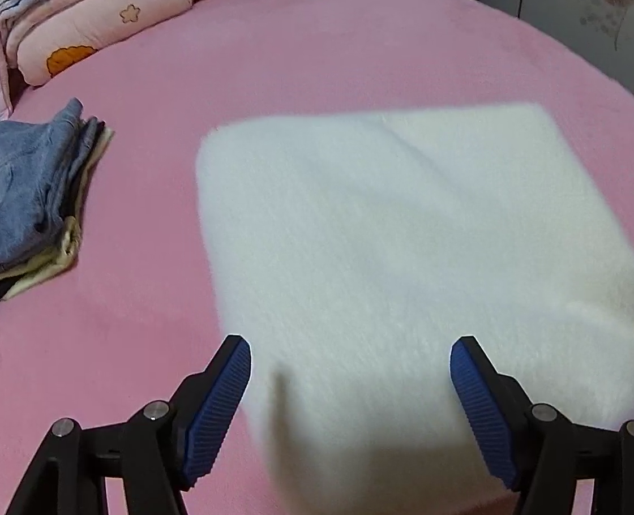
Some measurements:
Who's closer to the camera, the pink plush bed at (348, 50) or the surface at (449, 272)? surface at (449, 272)
